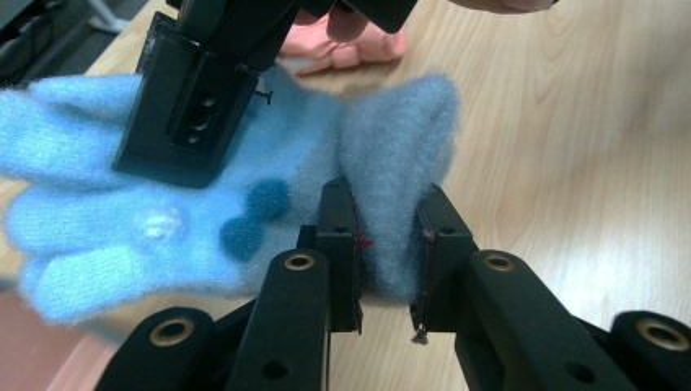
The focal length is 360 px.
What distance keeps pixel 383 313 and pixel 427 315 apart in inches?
6.10

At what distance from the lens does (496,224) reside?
0.238 meters

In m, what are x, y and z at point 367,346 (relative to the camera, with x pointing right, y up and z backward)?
(0.014, -0.093, -0.219)

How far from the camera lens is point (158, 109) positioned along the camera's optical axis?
8.8cm

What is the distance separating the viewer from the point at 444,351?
209mm

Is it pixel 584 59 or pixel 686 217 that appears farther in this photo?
pixel 584 59

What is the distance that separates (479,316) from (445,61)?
29.3cm

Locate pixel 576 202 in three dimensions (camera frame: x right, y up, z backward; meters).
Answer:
(0.153, -0.005, -0.234)

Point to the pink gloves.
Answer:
(341, 49)

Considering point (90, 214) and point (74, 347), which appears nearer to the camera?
point (90, 214)

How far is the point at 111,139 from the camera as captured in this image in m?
0.104

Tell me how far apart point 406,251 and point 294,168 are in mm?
43

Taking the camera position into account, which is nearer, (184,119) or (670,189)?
(184,119)

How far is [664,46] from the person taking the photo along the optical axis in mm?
275

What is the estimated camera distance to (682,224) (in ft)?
0.706

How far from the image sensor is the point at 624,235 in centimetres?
21.8

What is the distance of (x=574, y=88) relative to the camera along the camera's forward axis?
27.4cm

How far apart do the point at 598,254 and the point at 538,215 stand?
1.59 inches
